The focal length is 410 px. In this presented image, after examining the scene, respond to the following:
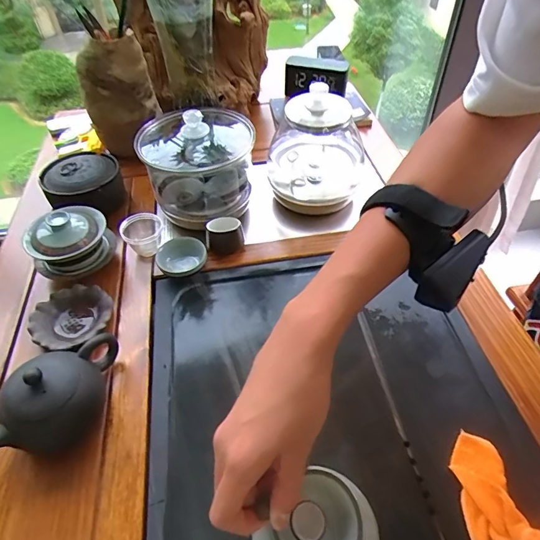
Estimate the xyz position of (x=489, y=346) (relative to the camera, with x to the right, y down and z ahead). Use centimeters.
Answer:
(24.2, 8.5, 45.7)

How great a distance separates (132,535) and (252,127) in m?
0.492

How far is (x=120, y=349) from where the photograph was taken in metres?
0.469

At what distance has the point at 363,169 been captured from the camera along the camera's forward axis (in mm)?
607

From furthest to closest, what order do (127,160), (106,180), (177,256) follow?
(127,160) > (106,180) > (177,256)

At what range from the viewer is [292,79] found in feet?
2.622

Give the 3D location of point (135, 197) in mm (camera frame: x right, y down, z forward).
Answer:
(-222, -120, 686)

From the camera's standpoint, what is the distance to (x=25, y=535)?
0.349 meters

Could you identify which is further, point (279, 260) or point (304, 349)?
point (279, 260)

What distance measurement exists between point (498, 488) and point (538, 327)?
1.079 feet

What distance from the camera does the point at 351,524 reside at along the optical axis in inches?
12.24

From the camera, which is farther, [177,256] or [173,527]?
[177,256]

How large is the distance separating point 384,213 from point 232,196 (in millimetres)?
311

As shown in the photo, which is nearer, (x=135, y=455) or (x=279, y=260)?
(x=135, y=455)

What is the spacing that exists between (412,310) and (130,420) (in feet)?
1.130

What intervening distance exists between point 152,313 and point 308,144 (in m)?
0.342

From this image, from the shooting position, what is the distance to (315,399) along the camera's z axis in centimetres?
28.0

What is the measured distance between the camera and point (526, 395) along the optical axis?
1.384ft

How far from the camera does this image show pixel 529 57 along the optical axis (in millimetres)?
279

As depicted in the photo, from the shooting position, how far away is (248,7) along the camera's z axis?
738 millimetres

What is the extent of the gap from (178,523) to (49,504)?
0.379 ft

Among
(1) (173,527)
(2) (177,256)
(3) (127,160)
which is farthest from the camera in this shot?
(3) (127,160)

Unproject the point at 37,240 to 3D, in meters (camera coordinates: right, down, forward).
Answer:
(-0.288, -0.037, 0.513)
